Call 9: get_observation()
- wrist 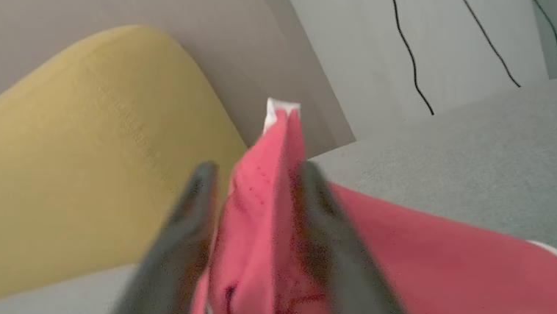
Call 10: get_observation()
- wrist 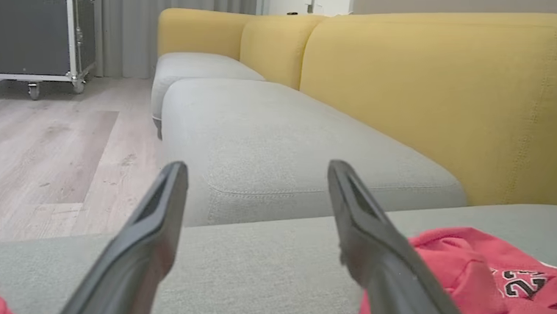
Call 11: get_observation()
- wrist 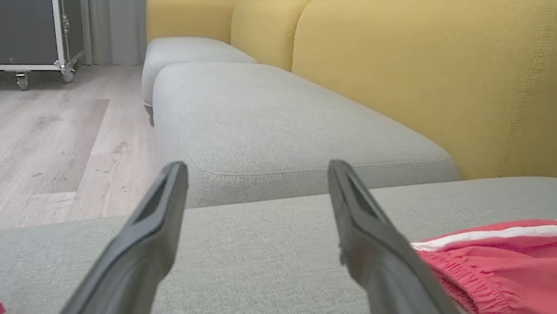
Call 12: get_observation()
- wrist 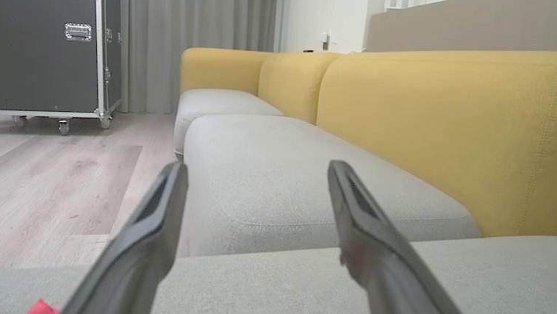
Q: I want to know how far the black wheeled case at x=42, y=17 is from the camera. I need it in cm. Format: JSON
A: {"result_cm": 209.0}
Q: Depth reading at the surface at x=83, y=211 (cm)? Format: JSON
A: {"result_cm": 131.1}
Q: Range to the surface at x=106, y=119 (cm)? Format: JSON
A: {"result_cm": 251.3}
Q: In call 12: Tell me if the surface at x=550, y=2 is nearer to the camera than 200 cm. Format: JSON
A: {"result": true}
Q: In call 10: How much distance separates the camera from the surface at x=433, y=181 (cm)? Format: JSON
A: {"result_cm": 74.2}
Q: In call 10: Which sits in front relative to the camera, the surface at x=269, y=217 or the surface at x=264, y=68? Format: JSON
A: {"result": "surface at x=269, y=217"}
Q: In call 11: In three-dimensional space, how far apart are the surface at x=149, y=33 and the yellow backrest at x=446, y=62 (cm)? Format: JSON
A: {"result_cm": 233.0}
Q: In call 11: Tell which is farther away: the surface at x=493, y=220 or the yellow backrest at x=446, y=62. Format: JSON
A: {"result": "yellow backrest at x=446, y=62"}
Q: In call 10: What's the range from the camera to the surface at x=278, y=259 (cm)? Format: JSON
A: {"result_cm": 35.0}
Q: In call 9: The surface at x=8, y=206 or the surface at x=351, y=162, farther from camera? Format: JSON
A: {"result": "surface at x=8, y=206"}
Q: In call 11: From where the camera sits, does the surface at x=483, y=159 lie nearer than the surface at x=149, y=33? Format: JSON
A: {"result": true}
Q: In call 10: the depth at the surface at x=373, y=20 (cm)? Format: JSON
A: {"result_cm": 122.4}
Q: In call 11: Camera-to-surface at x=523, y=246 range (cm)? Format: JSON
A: {"result_cm": 30.2}
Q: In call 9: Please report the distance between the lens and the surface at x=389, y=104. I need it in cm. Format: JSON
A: {"result_cm": 91.0}
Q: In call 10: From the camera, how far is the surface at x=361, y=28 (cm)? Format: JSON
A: {"result_cm": 124.9}
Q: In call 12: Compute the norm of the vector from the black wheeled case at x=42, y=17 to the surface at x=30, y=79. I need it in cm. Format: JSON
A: {"result_cm": 39.7}
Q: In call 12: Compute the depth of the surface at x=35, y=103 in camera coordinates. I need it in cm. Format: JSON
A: {"result_cm": 221.0}
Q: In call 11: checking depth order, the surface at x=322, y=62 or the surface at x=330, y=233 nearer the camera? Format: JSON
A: {"result": "surface at x=330, y=233"}
